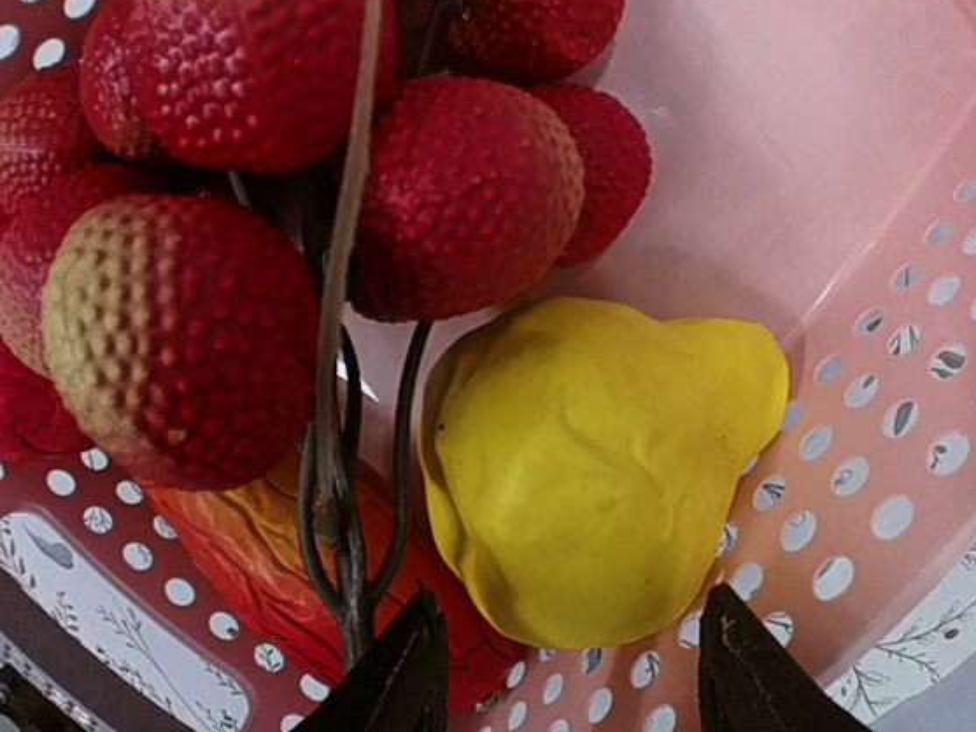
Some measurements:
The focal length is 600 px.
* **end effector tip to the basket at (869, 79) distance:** 6 inches
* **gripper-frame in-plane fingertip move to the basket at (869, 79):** right by 3 inches; up by 3 inches
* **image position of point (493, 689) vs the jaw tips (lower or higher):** lower
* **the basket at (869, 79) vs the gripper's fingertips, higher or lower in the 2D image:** higher
